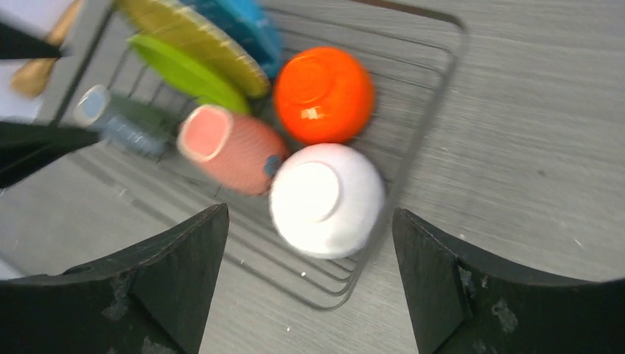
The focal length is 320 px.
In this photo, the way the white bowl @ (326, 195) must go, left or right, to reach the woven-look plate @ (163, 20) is left.
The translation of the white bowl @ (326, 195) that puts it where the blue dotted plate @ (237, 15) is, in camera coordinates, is 3.0 in left, 6.2 in up and 0.1 in forward.
